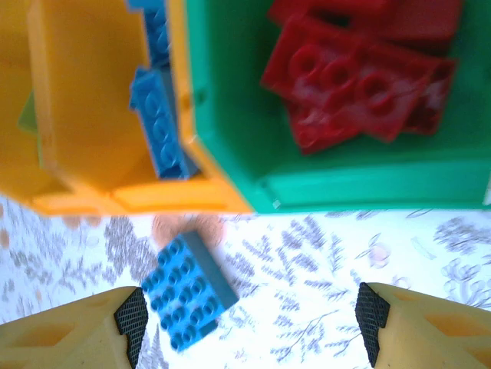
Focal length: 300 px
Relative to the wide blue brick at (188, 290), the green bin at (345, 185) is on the right in the image.
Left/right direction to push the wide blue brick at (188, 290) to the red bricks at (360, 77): right.
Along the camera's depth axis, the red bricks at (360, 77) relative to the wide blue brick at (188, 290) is closer.
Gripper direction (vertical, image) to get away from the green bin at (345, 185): down.
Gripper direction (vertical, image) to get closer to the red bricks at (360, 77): up.
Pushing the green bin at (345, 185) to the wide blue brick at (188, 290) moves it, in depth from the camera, farther
